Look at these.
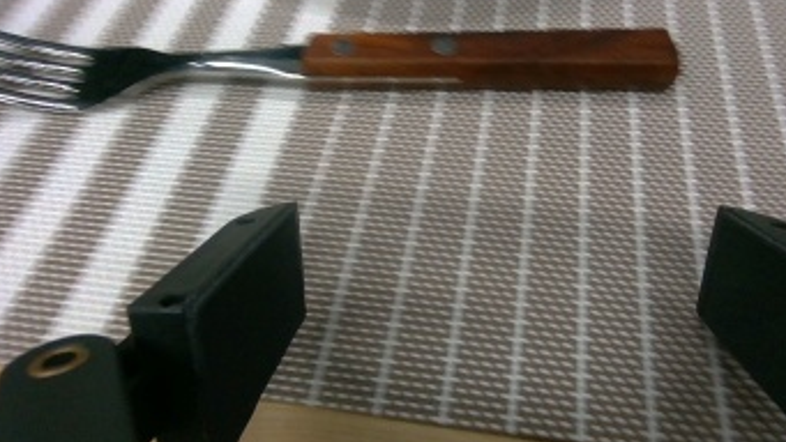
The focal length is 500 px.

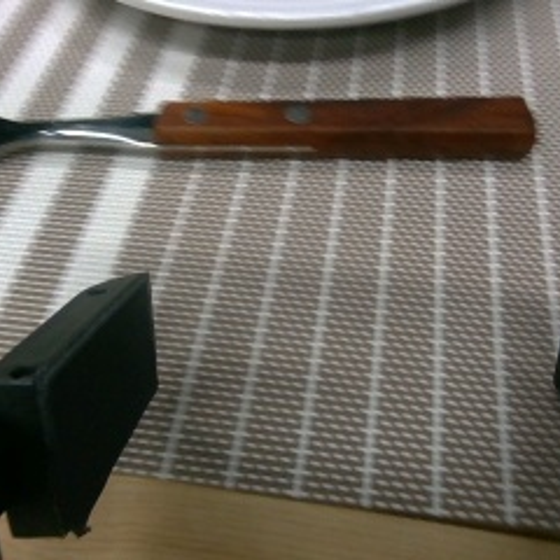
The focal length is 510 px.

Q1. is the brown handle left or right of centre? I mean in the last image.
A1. right

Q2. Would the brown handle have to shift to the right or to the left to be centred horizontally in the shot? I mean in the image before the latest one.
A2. left

